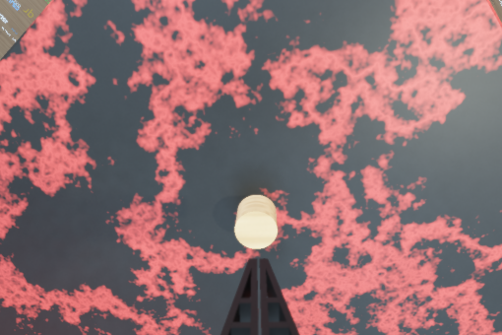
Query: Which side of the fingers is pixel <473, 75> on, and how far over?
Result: Best guess: 0.113 m to the right.
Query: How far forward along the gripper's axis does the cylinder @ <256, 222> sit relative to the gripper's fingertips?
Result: About 0.047 m, forward only.
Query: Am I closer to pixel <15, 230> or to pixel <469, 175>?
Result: It would be pixel <469, 175>.
